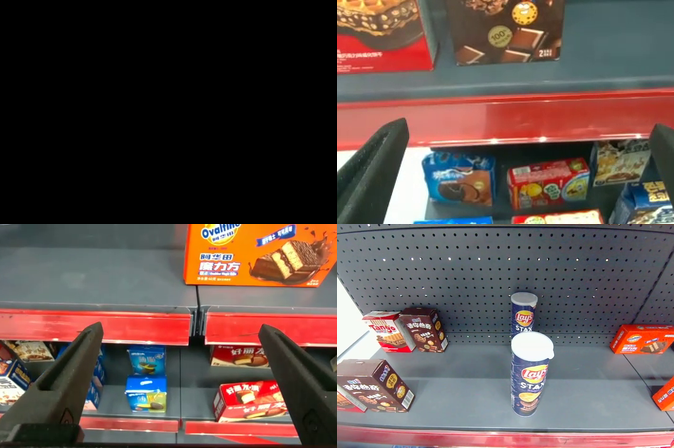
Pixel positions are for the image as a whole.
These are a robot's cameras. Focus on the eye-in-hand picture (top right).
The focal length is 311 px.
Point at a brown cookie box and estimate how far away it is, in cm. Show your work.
Pixel: (504, 13)
Edges: (448, 21), (563, 21)
Apparent span = 563 - 448 = 115 px
Physical span ~ 8.5 cm
Depth = focal length * physical span / apparent span = 311 * 8.5 / 115 = 23.0 cm
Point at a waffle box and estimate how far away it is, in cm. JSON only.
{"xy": [368, 18], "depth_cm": 22.4}
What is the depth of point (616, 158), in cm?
56.7
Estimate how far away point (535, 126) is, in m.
0.246
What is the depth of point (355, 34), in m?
0.234
